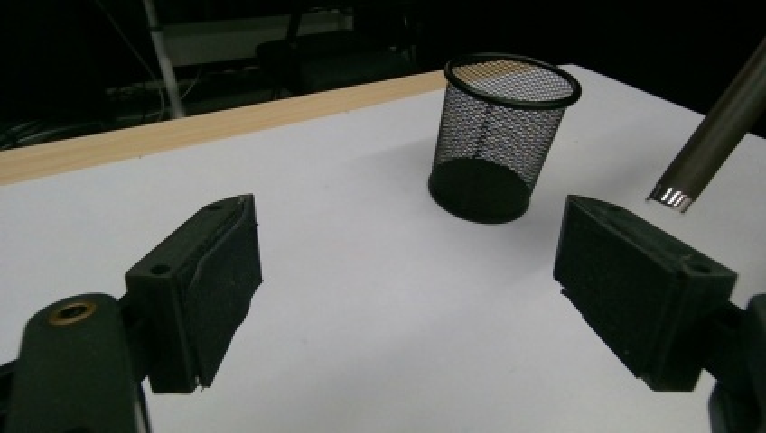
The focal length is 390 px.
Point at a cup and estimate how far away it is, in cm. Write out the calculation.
Location: (483, 184)
Endpoints: (492, 222), (516, 56)
Apparent size = sqrt((516 - 492)**2 + (222 - 56)**2) = 168 px
Physical size ~ 12.5 cm
Depth = focal length * physical size / apparent size = 390 * 12.5 / 168 = 29.0 cm
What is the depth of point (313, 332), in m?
0.216
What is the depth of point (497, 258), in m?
0.270
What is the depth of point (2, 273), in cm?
22.9
